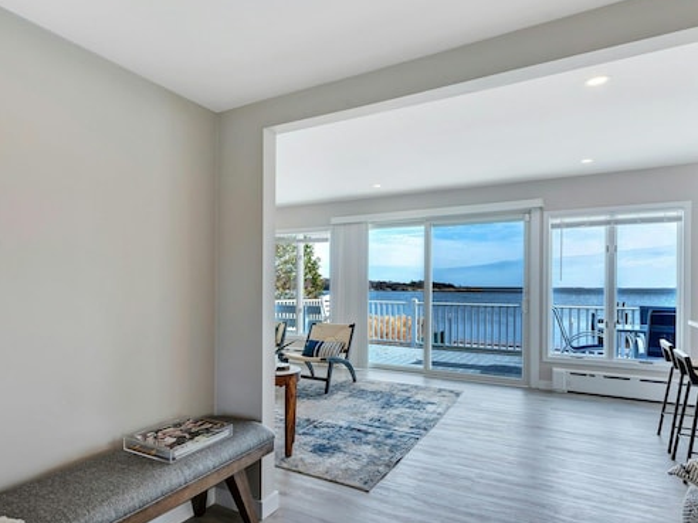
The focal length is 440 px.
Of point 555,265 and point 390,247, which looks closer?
point 555,265

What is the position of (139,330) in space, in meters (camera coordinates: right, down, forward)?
(-1.07, 0.35, 2.13)

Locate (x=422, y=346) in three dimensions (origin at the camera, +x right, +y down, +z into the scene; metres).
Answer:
(1.02, 1.22, 6.32)

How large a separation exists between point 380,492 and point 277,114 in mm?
2354

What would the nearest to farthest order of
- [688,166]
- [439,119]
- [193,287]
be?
[193,287] → [439,119] → [688,166]

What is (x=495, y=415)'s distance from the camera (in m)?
4.26

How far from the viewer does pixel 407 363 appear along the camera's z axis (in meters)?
6.42

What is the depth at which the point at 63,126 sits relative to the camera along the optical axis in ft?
5.91

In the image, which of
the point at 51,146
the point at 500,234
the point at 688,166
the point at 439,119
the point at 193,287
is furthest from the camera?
the point at 500,234

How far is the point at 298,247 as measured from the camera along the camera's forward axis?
23.8 ft

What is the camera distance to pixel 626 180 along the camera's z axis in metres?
5.02

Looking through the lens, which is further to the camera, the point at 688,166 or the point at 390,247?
the point at 390,247

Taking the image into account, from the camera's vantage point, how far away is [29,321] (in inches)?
65.4

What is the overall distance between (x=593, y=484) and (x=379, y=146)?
2.94m

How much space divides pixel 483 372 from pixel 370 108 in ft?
14.8

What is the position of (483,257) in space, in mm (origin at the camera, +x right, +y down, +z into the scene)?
(1755, -55, 5945)

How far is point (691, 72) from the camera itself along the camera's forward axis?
2652mm

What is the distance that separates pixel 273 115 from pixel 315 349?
3370mm

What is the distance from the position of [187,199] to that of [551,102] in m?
2.44

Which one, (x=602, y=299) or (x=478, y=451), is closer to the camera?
(x=478, y=451)

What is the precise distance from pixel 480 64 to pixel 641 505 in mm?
2615

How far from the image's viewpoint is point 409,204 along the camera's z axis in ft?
20.2

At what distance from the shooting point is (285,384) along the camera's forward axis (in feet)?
10.1
